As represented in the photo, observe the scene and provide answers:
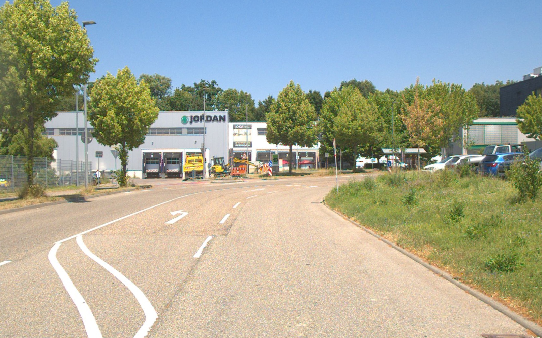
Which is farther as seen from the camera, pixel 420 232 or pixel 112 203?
pixel 112 203

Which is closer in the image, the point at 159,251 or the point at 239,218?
the point at 159,251

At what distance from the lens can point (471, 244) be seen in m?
9.56

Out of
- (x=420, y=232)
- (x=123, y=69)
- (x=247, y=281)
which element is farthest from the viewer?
(x=123, y=69)

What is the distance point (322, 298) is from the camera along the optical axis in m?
6.39

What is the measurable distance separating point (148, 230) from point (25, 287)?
6.16m

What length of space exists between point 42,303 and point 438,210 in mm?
10864

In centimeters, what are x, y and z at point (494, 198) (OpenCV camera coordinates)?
(611, 78, 1484)

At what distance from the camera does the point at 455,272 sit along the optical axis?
7.81m

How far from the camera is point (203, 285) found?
7.11m

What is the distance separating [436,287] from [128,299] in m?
3.92

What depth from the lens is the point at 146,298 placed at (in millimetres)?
6331

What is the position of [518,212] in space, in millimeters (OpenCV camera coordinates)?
(5361, 896, 11802)

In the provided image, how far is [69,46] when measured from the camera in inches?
794

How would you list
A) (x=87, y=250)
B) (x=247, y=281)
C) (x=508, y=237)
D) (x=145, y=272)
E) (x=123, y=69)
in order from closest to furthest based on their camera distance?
(x=247, y=281) < (x=145, y=272) < (x=508, y=237) < (x=87, y=250) < (x=123, y=69)

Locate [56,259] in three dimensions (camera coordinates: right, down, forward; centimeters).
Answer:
(-353, 142, 894)

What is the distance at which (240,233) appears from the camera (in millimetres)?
12822

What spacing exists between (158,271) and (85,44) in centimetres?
1448

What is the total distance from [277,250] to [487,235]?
3771 mm

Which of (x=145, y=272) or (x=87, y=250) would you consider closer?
(x=145, y=272)

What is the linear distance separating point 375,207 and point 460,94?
43.5 metres

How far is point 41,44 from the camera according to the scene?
2031 cm

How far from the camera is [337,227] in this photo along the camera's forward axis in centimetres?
1431
